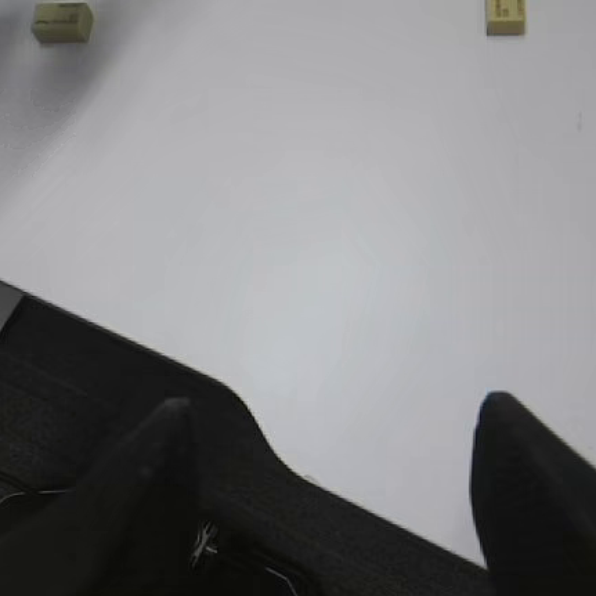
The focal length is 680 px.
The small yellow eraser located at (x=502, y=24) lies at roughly 15.4 inches from the camera.
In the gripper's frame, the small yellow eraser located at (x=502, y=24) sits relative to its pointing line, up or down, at 2.3 inches up.
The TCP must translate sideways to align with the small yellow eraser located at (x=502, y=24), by 4.0 inches to the right.
